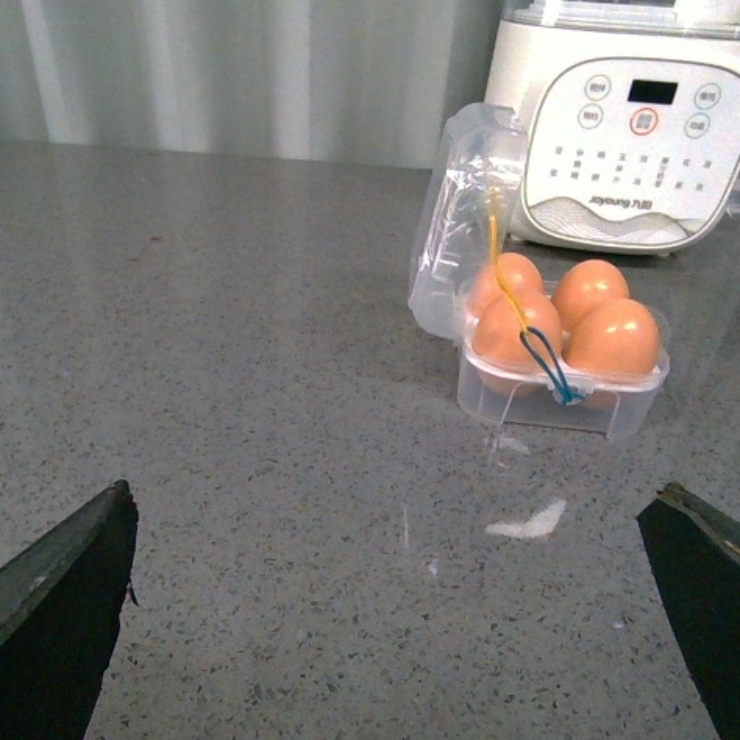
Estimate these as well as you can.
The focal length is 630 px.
1. How far must the jaws travel forward to reach the level of the egg at (592, 283)?
roughly 9.3 inches
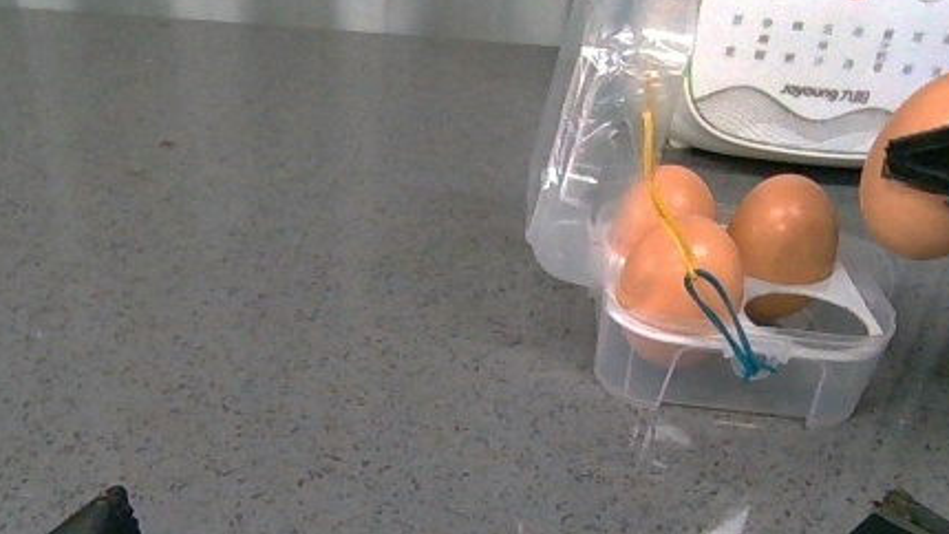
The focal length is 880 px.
2. How far must the jaws travel forward to reach the level of the egg at (914, 223)?
roughly 6.0 inches
